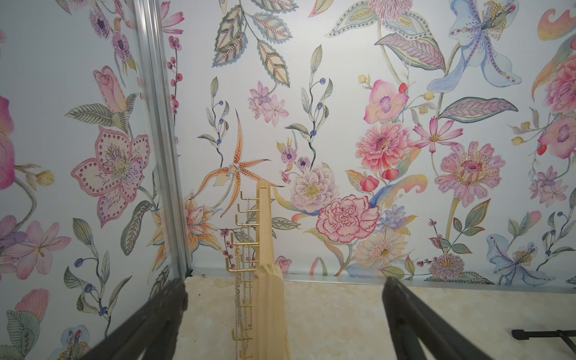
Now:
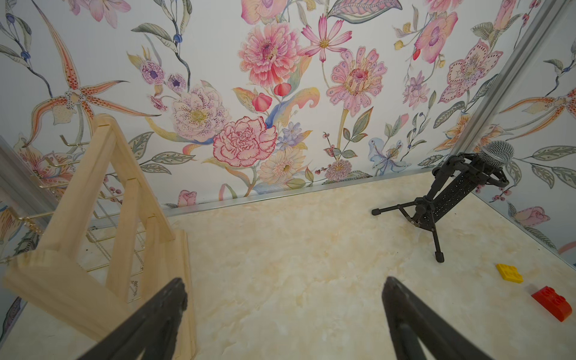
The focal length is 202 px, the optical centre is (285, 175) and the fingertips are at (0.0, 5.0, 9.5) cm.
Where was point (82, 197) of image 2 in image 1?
[269, 234]
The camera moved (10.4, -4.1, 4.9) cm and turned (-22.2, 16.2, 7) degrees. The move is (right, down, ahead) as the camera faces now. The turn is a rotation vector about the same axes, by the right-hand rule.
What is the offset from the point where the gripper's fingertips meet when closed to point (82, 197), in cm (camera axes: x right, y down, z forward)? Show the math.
Match in image 1: (269, 234)
Lens distortion: small
Without the rotation = (269, 234) rotated by (22.2, -16.2, -7) degrees = (213, 160)
Disparity in x = 213 - 82 = 131 px
Pixels from centre = 213 - 285 = -72 px
Depth = (focal length * move right - pixels from centre * move ahead) / disparity = (202 * 10.4 - (-72) * 4.9) / 131 = (2100.8 - (-352.8)) / 131 = 2453.6 / 131 = 18.7 cm
Right of the camera = (x - centre x) * depth / focal length = (82 - 285) * 18.7 / 202 = -18.8 cm
Down from the camera = (y - centre y) * depth / focal length = (197 - 175) * 18.7 / 202 = 2.0 cm
Offset = (right, down, depth) - fingertips = (-18.8, 2.0, 18.7) - (0.0, 5.0, 9.5) = (-18.8, -3.0, 9.2) cm
Is that point where the fingertips would close? no
